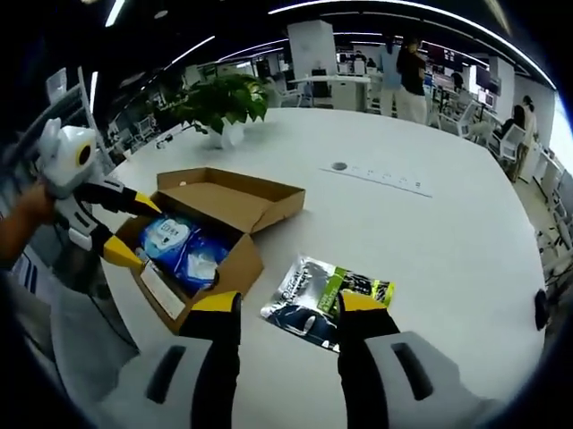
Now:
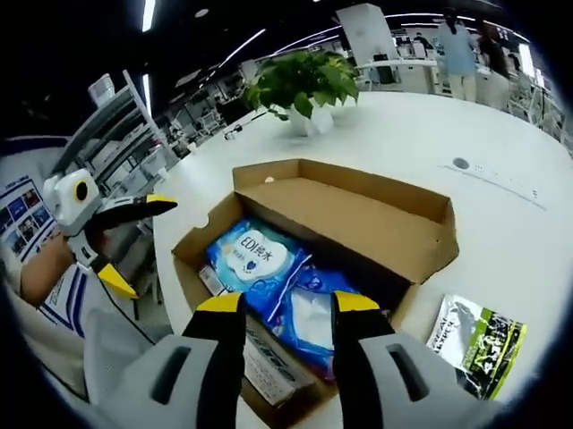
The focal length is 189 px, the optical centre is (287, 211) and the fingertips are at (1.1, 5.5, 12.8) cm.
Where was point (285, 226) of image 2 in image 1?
[188, 213]
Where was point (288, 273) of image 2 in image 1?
[186, 241]
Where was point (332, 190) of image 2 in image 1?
[225, 190]
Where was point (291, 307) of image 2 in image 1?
[187, 260]
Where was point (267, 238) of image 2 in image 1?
[177, 223]
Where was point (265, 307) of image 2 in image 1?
[173, 263]
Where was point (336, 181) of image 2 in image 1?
[229, 184]
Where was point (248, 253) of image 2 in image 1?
[165, 233]
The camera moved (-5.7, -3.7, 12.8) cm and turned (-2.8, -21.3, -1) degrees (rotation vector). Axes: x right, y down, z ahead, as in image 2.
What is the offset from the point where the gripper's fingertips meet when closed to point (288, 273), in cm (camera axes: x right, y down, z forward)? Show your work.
Match in image 1: (186, 241)
Lens distortion: large, but it mostly cancels out here
With the camera's turn undone = (186, 241) rotated by (2.8, 21.3, 1) degrees = (264, 228)
Parallax in y = 228 − 273 = -45 px
Pixels from centre = 228 − 211 = 17 px
Depth = (focal length × move down − pixels from centre × move ahead) / parallax = (189 × (-3.7) − 17 × 12.8) / (-45) = (-699.3 − 217.6) / (-45) = -916.9 / (-45) = 20.4 cm
Right of the camera ≈ 0.1 cm
Down from the camera ≈ 7.0 cm
Offset = (right, down, depth) − fingertips = (0.1, 7.0, 20.4) − (1.1, 5.5, 12.8) = (-1.0, 1.5, 7.6) cm
Between the fingers? no
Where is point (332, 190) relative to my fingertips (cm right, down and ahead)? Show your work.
Match in image 1: (225, 190)
Lens distortion: too large to triangulate
Depth ≈ 31.1 cm
Right of the camera ≈ 7.6 cm
Down from the camera ≈ -3.5 cm
Offset = (right, down, depth) − fingertips = (7.6, -3.5, 31.1) − (1.1, 5.5, 12.8) = (6.5, -9.0, 18.3) cm
Between the fingers? no
